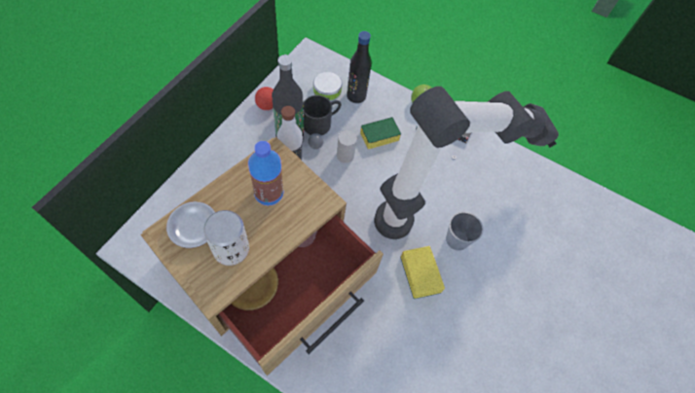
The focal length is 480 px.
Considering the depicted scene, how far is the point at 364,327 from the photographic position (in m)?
1.082

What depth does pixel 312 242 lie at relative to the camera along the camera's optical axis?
3.775 ft

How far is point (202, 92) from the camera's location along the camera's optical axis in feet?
4.501

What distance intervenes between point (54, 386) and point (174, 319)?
0.453 metres

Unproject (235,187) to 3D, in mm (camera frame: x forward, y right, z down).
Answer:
(1051, -250, -20)

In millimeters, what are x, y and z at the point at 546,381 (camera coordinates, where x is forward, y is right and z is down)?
(1058, 425, 396)

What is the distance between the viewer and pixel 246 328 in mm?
1044

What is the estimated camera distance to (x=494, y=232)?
1219 millimetres

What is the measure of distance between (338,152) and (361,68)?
0.754 ft

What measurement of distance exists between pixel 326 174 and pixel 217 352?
0.915 m

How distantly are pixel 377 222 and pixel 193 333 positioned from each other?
100.7 cm

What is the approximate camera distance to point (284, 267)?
3.663 ft

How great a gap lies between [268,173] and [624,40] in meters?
2.299

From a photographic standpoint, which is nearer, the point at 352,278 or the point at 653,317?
the point at 352,278

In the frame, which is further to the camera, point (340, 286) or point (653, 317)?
point (653, 317)

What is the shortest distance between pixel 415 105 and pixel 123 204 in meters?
0.902

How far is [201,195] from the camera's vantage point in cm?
103.6

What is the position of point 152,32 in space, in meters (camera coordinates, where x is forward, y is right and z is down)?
(2.500, -1.049, -0.881)

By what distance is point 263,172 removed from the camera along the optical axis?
3.024 feet

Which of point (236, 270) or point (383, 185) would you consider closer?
point (236, 270)

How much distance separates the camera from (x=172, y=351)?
1.753 meters
